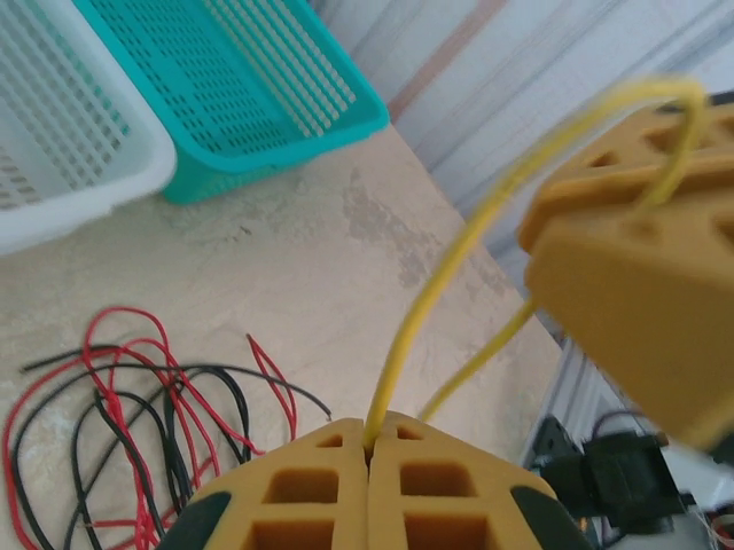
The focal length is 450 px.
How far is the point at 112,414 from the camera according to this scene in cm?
27.2

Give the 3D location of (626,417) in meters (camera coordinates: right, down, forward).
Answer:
(0.420, 0.231, 0.703)

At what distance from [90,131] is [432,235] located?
43.0 cm

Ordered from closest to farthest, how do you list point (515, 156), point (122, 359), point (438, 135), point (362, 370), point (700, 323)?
point (700, 323) → point (122, 359) → point (362, 370) → point (515, 156) → point (438, 135)

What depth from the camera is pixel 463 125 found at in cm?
71.1

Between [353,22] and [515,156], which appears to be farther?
[353,22]

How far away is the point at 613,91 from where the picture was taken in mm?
589

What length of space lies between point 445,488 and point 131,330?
307 millimetres

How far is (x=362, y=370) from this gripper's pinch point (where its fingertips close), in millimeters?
345

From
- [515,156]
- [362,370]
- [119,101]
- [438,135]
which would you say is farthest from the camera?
[438,135]

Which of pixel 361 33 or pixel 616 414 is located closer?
pixel 616 414

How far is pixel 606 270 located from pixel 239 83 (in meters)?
0.529

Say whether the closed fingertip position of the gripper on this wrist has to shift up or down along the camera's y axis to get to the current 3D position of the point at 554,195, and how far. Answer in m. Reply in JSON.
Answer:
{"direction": "up", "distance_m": 0.048}

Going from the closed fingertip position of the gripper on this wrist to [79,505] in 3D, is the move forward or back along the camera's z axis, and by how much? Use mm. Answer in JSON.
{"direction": "forward", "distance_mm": 159}

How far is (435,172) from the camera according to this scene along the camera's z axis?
766 millimetres

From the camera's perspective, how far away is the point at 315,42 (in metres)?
0.488

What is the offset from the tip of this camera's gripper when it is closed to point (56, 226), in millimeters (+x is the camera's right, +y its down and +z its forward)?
(-155, -57, 129)

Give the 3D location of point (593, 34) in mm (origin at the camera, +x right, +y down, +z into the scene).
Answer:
(301, -309, 576)

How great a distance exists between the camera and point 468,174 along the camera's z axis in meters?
0.737

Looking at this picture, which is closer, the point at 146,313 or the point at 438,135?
the point at 146,313

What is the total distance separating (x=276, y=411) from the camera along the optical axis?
35.9 cm

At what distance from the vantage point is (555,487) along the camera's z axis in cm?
45.7

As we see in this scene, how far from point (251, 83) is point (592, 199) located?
0.526 metres

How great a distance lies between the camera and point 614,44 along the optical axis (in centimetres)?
56.9

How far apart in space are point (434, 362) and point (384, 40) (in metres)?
0.533

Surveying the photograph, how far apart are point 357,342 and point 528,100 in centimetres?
45.1

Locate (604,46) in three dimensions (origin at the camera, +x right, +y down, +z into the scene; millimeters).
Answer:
(315, -294, 575)
